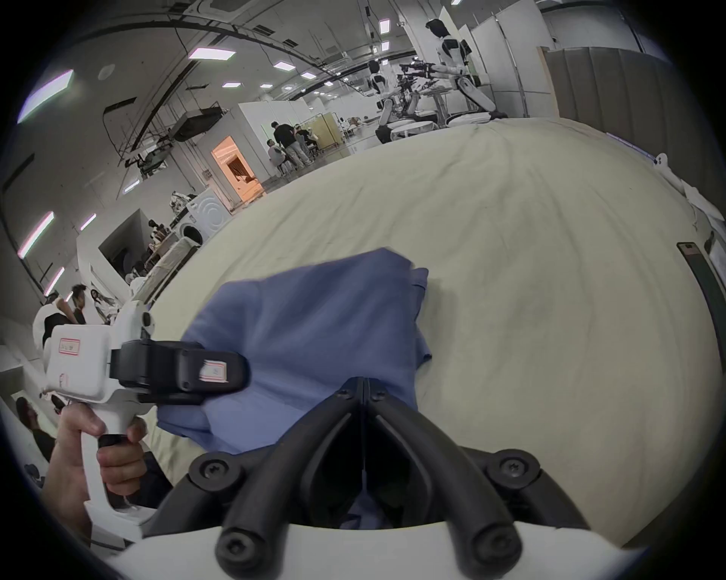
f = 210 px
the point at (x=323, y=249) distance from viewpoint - 28.0 cm
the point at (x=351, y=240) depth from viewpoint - 26.8 cm
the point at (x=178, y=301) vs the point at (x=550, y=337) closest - the point at (x=550, y=337)
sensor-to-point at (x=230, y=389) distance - 14.2 cm
